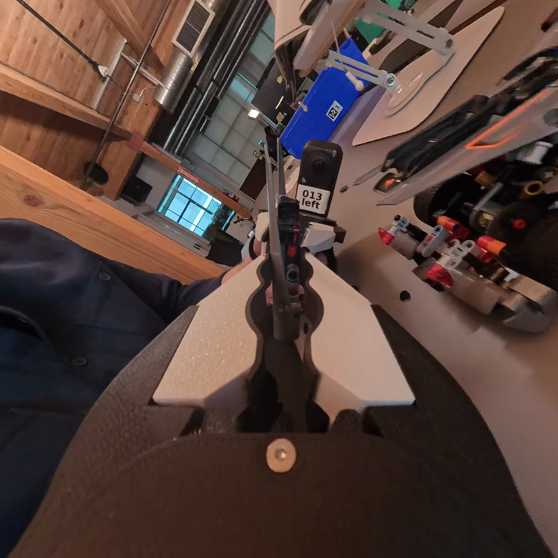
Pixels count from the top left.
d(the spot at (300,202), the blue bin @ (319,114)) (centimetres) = 53.1
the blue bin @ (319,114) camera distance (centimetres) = 70.0
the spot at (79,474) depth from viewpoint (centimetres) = 5.1
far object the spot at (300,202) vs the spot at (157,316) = spot at (157,316)
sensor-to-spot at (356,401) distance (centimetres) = 6.3
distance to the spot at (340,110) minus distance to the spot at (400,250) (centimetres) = 49.9
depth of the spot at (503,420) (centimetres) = 12.7
